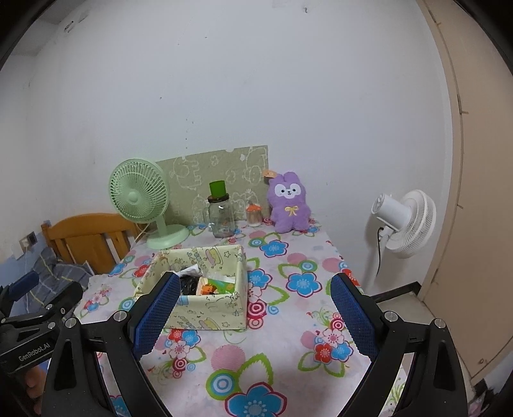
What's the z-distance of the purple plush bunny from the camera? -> 26.0 inches
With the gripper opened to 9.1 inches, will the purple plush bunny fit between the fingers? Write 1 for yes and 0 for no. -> 1
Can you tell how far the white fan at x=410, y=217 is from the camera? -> 23.1 inches
